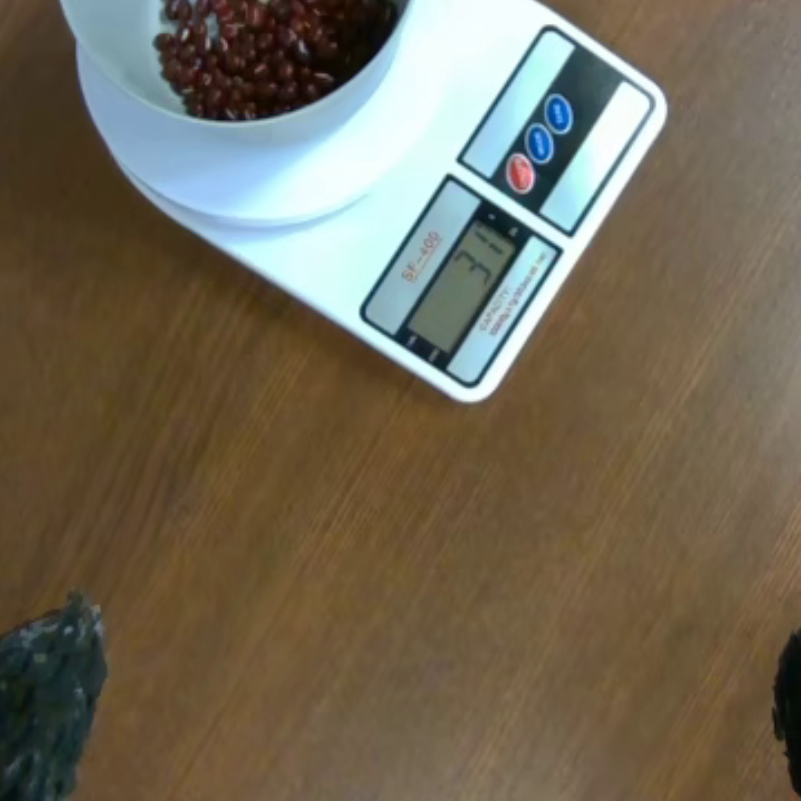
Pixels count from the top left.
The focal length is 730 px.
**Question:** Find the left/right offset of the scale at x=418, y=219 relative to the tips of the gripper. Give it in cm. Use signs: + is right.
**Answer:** -1.3

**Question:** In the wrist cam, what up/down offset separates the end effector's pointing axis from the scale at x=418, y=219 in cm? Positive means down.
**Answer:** -1.0

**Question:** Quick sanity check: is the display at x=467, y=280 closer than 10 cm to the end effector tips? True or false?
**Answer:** False

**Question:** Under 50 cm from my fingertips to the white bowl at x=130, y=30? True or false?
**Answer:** True

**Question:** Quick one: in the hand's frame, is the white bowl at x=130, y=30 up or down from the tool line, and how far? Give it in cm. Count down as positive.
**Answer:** -7.8

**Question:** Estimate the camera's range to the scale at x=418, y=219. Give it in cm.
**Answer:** 28.9

